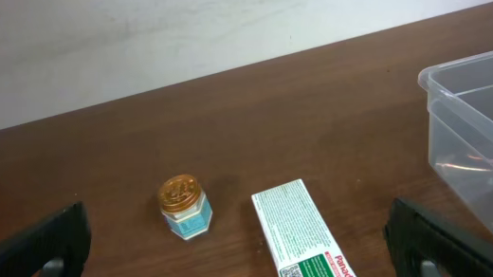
(1) Work out where to send the fingers, relative to themselves, to reach the box at column 308, row 256. Tell me briefly.
Solution: Approximately 0.05 m right, 0.12 m down and 0.08 m forward.
(2) In this wrist-cam shot, is the container at column 483, row 87 on the left or the right side of the fingers? Tell me briefly.
Solution: Going by the photo, right.
(3) what sideways move puts the gripper in line with the small gold-lidded jar at column 181, row 196? Tell me briefly.
Solution: 0.05 m left, approximately.
(4) How much further along its pointing direction must the tool tip go to reach the level of the container at column 483, row 87? Tell me briefly.
Solution: Estimated 0.19 m.
